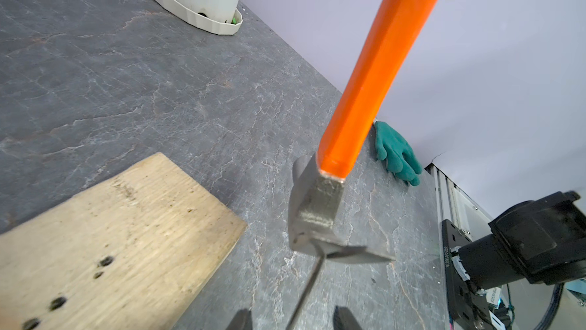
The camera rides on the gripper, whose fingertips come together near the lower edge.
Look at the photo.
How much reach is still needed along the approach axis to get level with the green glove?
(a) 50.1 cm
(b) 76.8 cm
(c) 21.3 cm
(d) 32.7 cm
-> d
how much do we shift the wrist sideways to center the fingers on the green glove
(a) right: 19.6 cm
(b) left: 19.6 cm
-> a
